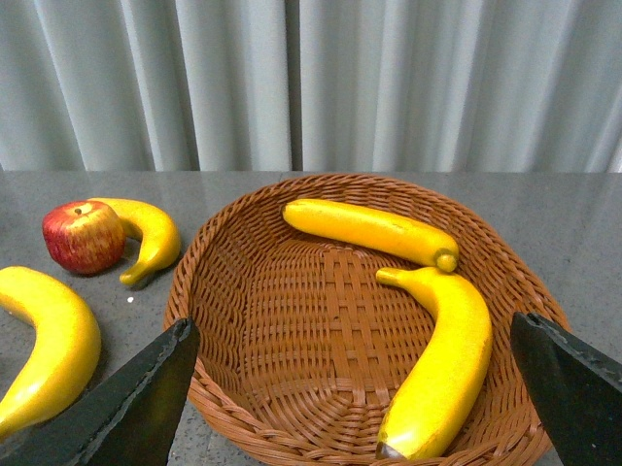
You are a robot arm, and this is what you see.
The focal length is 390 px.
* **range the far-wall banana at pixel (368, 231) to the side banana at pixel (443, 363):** 17cm
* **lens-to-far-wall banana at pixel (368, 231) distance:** 38cm
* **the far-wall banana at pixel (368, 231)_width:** 4cm
